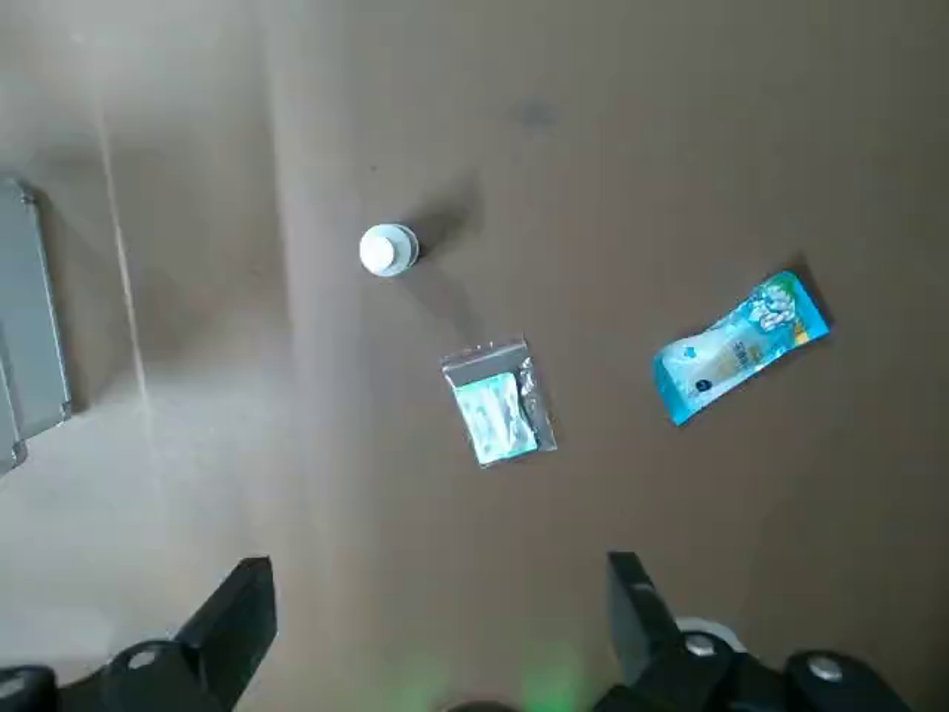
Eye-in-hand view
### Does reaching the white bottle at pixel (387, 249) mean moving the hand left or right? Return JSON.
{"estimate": "left"}

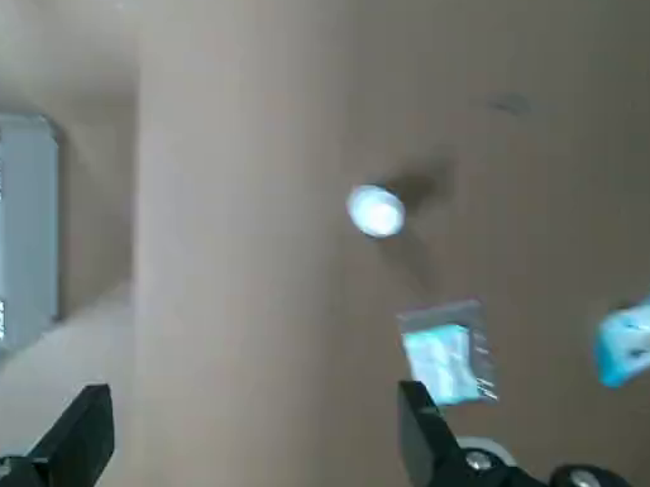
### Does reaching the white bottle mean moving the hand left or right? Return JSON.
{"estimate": "right"}

